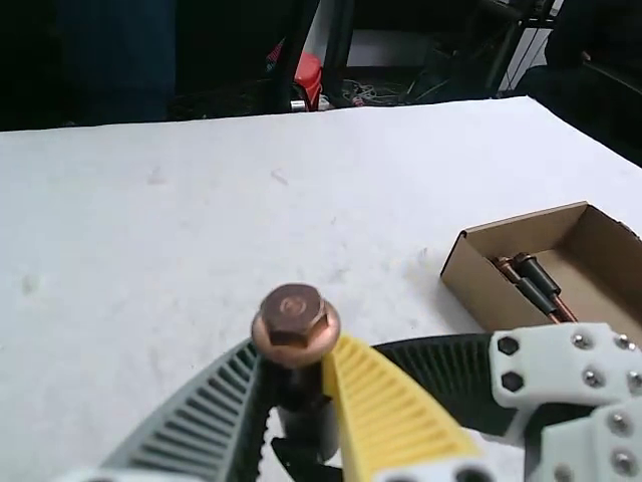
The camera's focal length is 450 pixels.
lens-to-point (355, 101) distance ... 254.9cm.
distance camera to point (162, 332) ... 28.8cm.
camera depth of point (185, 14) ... 58.5cm.
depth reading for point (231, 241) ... 36.3cm.
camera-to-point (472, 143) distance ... 57.3cm.
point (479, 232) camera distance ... 34.2cm.
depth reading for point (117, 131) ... 46.2cm.
